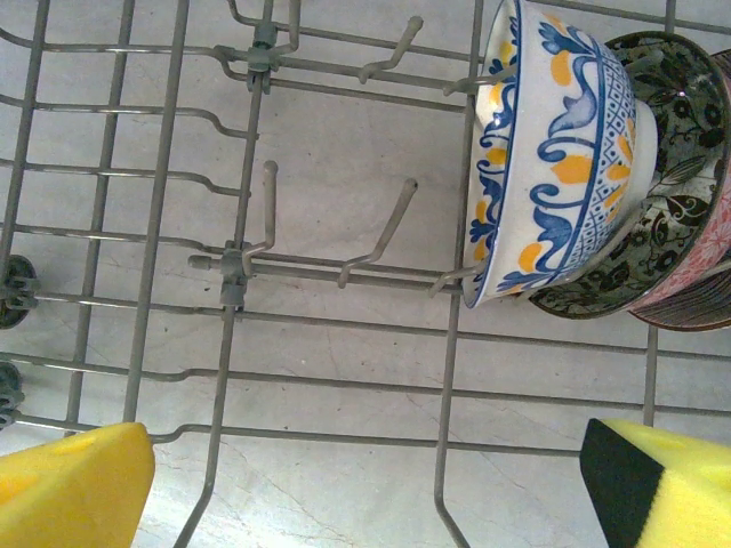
Prompt: Which way should I jog the tool to line it up with the dark floral bowl @ [685, 148], left or right?
[1] right
[2] left
Response: [1] right

Prompt: State the gripper-frame displacement from the fingertips to the pink bowl @ [709, 248].
[1] left: 4.6 inches, up: 0.6 inches, forward: 2.8 inches
[2] right: 4.6 inches, up: 0.6 inches, forward: 2.8 inches
Response: [2] right: 4.6 inches, up: 0.6 inches, forward: 2.8 inches

Prompt: Please give the three-axis offset from the jaws to the blue-and-orange bowl @ [560, 148].
[1] right: 2.3 inches, down: 1.9 inches, forward: 2.7 inches
[2] right: 2.3 inches, up: 1.9 inches, forward: 2.7 inches
[3] left: 2.3 inches, down: 1.9 inches, forward: 2.7 inches
[4] left: 2.3 inches, up: 1.9 inches, forward: 2.7 inches
Response: [2] right: 2.3 inches, up: 1.9 inches, forward: 2.7 inches

